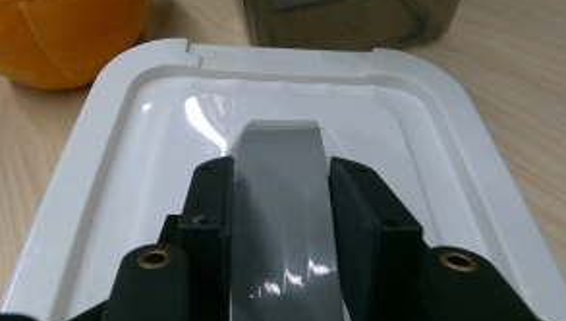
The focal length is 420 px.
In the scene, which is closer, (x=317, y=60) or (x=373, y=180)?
(x=373, y=180)

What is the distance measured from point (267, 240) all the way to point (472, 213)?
0.097 m

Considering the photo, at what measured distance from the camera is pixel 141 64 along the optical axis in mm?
202

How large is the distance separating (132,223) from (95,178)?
0.022m

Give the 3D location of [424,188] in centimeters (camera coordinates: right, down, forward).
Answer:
(5.3, 1.1, 16.6)

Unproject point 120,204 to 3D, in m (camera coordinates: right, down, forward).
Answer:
(-0.065, 0.017, 0.162)

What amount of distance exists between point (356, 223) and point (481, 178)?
0.101 m

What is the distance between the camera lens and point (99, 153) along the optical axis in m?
0.165

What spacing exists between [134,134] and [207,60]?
0.164ft

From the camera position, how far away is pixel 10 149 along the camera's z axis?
0.230m

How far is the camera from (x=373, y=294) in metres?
0.074

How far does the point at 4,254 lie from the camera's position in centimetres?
18.4

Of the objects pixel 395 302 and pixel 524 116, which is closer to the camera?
pixel 395 302

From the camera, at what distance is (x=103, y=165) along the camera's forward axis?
0.534ft

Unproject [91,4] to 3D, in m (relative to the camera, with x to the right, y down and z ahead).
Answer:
(-0.104, -0.085, 0.219)

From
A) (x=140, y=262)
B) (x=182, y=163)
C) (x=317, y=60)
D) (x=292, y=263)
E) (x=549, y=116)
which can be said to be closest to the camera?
(x=140, y=262)

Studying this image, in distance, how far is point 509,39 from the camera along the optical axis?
0.902ft

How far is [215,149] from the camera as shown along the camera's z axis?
0.617 ft

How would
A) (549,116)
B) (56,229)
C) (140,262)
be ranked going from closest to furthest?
(140,262), (56,229), (549,116)

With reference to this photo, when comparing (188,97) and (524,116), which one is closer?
(188,97)

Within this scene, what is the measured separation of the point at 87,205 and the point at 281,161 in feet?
0.286

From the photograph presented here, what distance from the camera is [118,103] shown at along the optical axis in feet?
0.610
